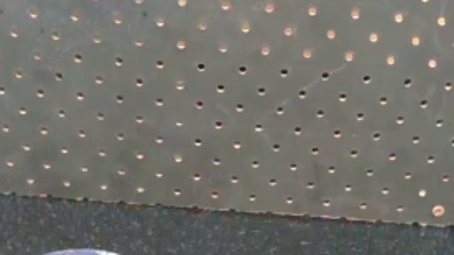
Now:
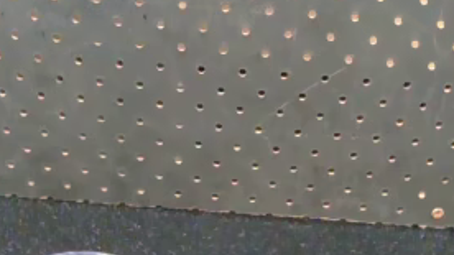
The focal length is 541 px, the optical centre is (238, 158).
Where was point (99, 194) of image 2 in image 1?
[99, 192]
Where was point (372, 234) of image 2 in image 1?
[373, 232]
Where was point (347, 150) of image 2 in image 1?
[348, 148]
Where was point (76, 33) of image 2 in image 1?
[75, 30]
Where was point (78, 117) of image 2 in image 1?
[77, 115]
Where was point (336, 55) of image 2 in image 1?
[336, 52]
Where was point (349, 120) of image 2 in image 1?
[349, 118]
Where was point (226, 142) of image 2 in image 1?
[225, 140]
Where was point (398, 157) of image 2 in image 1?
[399, 154]
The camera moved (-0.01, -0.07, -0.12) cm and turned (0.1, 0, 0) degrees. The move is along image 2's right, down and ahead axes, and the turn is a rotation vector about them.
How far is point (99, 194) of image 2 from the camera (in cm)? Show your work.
In image 1: (99, 192)
Lens distortion: small
Corrected for the turn = (99, 192) rotated by (-0.1, 0, 0) degrees = (99, 193)
Shift in y = 193 − 194 = -1 px, too small to triangulate
Estimated depth ≈ 38.2 cm
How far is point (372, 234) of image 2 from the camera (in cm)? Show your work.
In image 1: (373, 232)
Lens distortion: small
Corrected for the turn = (373, 232) rotated by (-0.1, 0, 0) degrees = (373, 233)
Shift in x = 373 − 372 = 1 px, too small to triangulate
Estimated depth ≈ 37.0 cm
